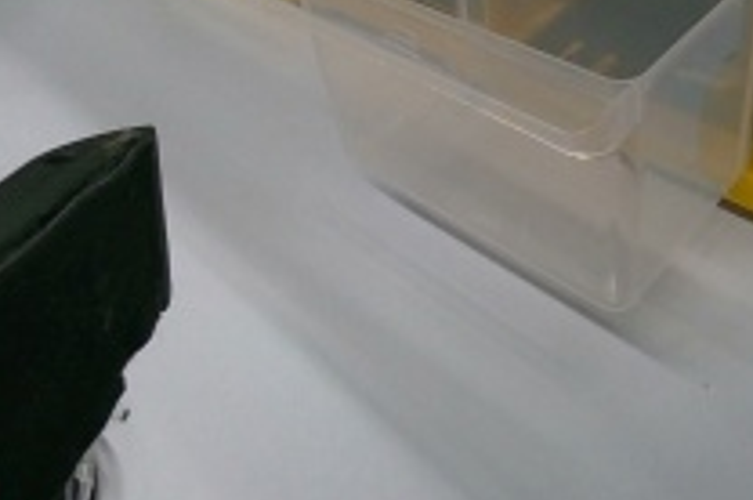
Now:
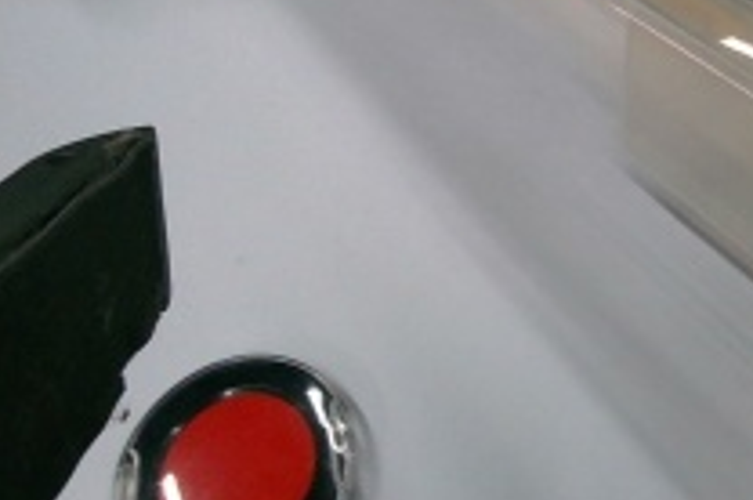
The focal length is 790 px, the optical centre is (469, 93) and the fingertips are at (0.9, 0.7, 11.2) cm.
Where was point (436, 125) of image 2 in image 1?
[197, 173]
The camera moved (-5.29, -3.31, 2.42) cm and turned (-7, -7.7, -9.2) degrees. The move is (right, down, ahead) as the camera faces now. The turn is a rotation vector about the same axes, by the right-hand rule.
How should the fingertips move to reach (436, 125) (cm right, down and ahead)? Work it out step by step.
Match in image 1: (197, 173)
Lens distortion: small
Without the rotation = (197, 173) rotated by (7, 7.7, 9.2) degrees = (310, 41)
Shift in x = 310 − 436 = -126 px
Pixels from centre = 310 − 469 = -159 px
Depth = (focal length × move right − pixels from centre × move ahead) / shift = (790 × (-5.29) − (-159) × 2.42) / (-126) = (-4179.1 − (-384.78)) / (-126) = -3794.32 / (-126) = 30.1 cm
Right of the camera = (x − centre x) × depth / focal length = (436 − 469) × 30.1 / 790 = -1.3 cm
Down from the camera = (y − centre y) × depth / focal length = (125 − 93) × 30.1 / 790 = 1.2 cm
From the fingertips = (right, down, depth) − fingertips = (-1.3, 1.2, 30.1) − (0.9, 0.7, 11.2) = (-2.2, 0.5, 18.9) cm
Between the fingers? no
